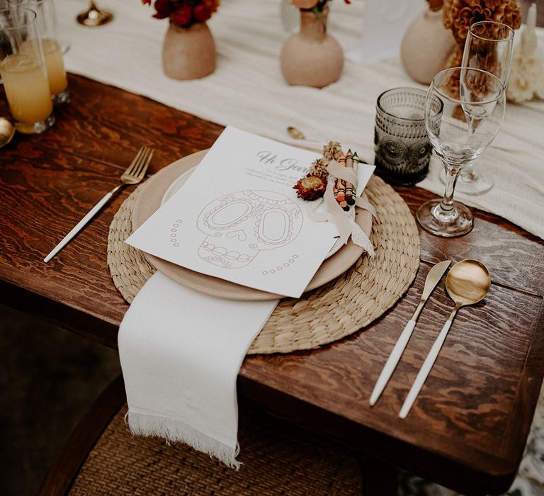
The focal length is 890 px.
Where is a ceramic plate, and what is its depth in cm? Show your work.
Pixel: (211, 282)
Edges: (132, 212), (341, 273)
Apparent span = √((341 − 132)² + (273 − 212)²) = 218 px
Actual span ≈ 25.4 cm
Distance from the camera = focal length × actual span / apparent span = 890 × 25.4 / 218 = 103.7 cm
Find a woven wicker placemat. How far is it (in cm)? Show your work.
Pixel: (320, 302)
Edges: (114, 280), (414, 276)
Apparent span = √((414 − 114)² + (280 − 276)²) = 300 px
Actual span ≈ 35.3 cm
Distance from the camera = focal length × actual span / apparent span = 890 × 35.3 / 300 = 104.7 cm
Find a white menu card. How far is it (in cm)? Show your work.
Pixel: (242, 217)
Edges: (153, 214), (333, 224)
Apparent span = √((333 − 153)² + (224 − 214)²) = 180 px
Actual span ≈ 21.9 cm
Distance from the camera = focal length × actual span / apparent span = 890 × 21.9 / 180 = 108.3 cm
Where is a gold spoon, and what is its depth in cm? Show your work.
Pixel: (461, 293)
Edges: (401, 418), (478, 262)
Apparent span = √((478 − 401)² + (418 − 262)²) = 174 px
Actual span ≈ 20.6 cm
Distance from the camera = focal length × actual span / apparent span = 890 × 20.6 / 174 = 105.4 cm
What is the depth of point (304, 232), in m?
1.068
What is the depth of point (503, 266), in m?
1.098
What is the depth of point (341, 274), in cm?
104.1
